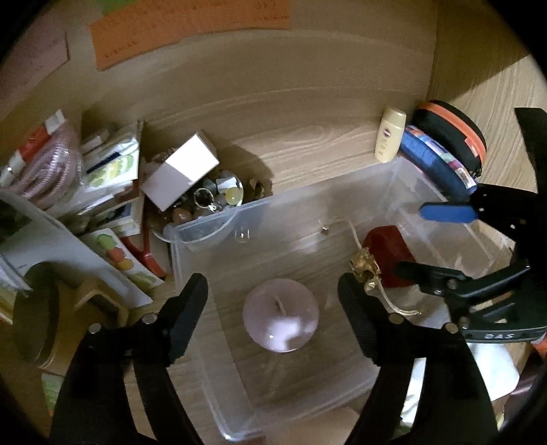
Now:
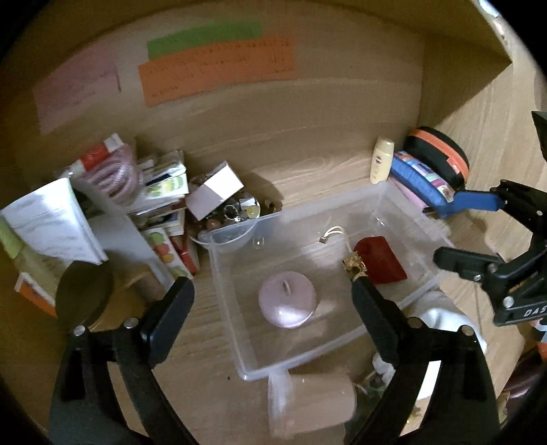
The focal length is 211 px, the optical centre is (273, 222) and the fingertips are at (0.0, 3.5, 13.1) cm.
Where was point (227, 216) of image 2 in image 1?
[199, 204]
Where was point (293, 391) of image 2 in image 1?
out of view
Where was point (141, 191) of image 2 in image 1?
[81, 180]
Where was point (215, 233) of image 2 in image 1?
[184, 228]
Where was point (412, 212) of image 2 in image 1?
[428, 197]
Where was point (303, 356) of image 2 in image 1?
[308, 403]
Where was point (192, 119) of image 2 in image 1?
[155, 81]
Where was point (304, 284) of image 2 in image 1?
[303, 297]
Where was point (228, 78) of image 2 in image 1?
[202, 26]
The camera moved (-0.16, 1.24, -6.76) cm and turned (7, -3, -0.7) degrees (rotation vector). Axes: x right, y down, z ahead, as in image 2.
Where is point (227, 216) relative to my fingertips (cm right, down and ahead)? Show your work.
Same point in image 1: (199, 204)
Lens distortion: too large to triangulate
Depth by eye: about 26.0 cm
Right of the camera = (x - centre x) * depth / focal length = (227 - 273) * 26.0 / 211 = -5.7 cm
Down from the camera = (y - centre y) * depth / focal length = (216 - 222) * 26.0 / 211 = -0.7 cm
Offset = (right, down, depth) - fingertips = (-5.7, -0.7, 26.0) - (0.0, 3.5, 13.1) = (-5.7, -4.2, 12.9) cm
Would closing now pinch that exact spot? no
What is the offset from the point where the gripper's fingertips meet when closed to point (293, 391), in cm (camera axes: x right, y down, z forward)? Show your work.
Same point in image 1: out of view, so can't triangulate
Depth by eye: about 11.7 cm
Right of the camera: about 1.5 cm
Down from the camera: about 12.5 cm
Offset = (right, down, depth) - fingertips = (1.5, 12.5, 11.7) - (0.0, 3.5, 13.1) = (1.5, 9.0, -1.4) cm
Would closing now pinch that exact spot? no
